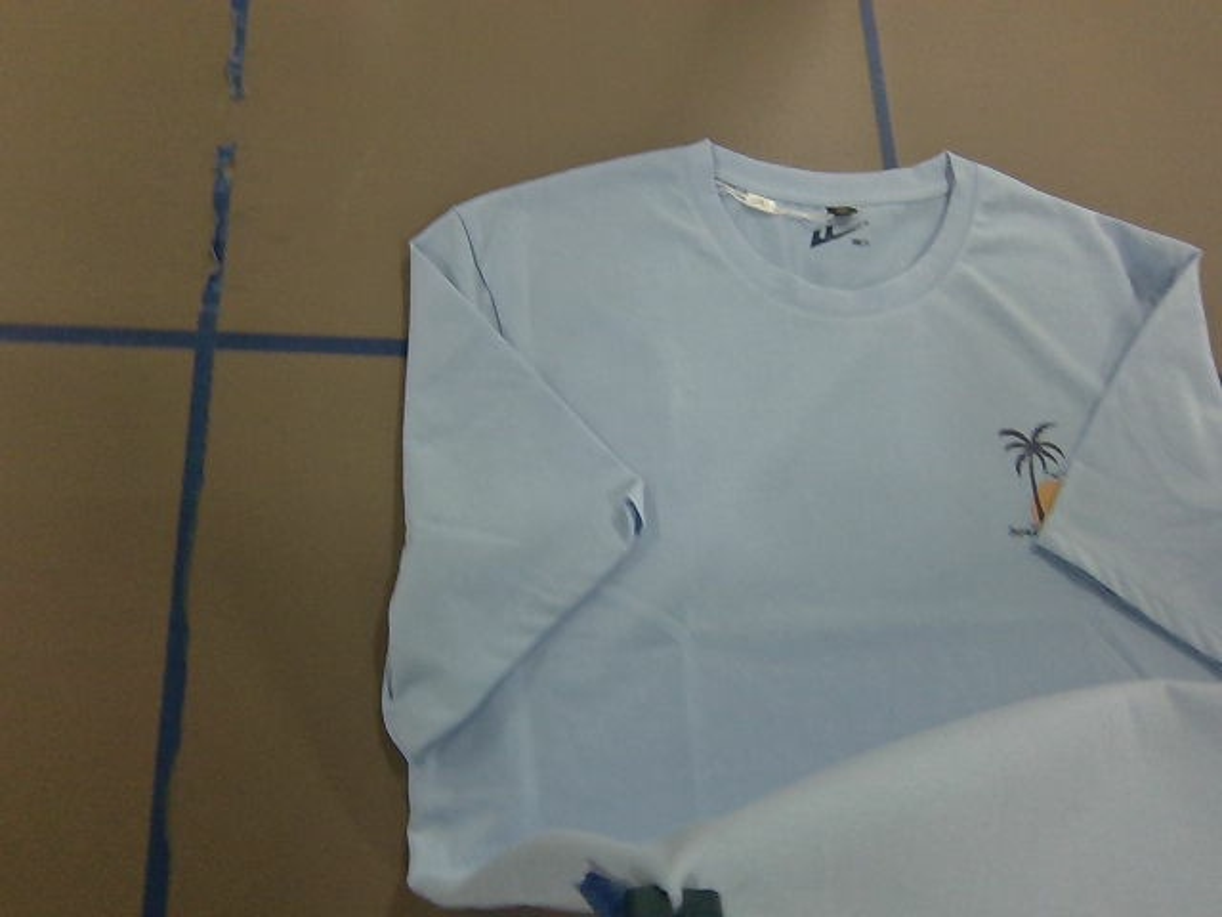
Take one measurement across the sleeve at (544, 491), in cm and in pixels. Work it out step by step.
Physical size ≈ 12.3 cm
Edge pixels: (405, 483), (641, 498)
Size in pixels = √((641 - 405)² + (498 - 483)²) = 236 px
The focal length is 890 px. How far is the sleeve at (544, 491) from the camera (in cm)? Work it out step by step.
Depth = focal length × physical size / size in pixels = 890 × 12.3 / 236 = 46.4 cm
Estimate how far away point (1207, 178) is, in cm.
60.9
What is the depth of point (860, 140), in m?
0.567
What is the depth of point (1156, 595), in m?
0.511
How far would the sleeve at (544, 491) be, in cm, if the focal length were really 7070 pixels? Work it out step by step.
Depth = focal length × physical size / size in pixels = 7070 × 12.3 / 236 = 368.5 cm
